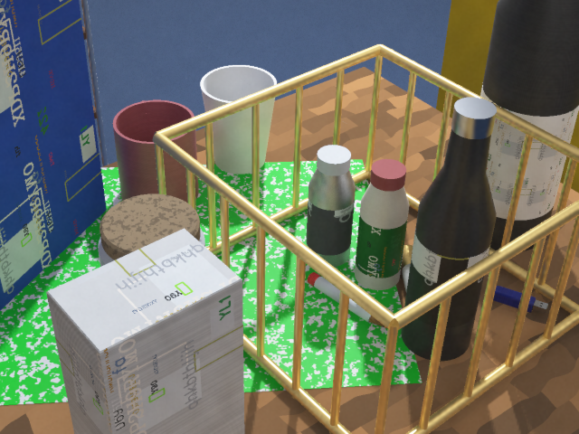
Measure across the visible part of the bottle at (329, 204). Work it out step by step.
Real size ≈ 4.2 cm
Edge pixels: (307, 203), (353, 206)
Apparent size = √((353 − 307)² + (206 − 203)²) = 46 px
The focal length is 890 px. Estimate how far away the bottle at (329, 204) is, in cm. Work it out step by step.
Distance from the camera = focal length × real size / apparent size = 890 × 4.2 / 46 = 81.3 cm
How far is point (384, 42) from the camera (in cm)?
273.6
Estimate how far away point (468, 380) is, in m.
0.70
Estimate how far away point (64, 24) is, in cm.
75.8
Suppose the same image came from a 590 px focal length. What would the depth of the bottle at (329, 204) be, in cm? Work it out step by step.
Distance from the camera = focal length × real size / apparent size = 590 × 4.2 / 46 = 53.9 cm
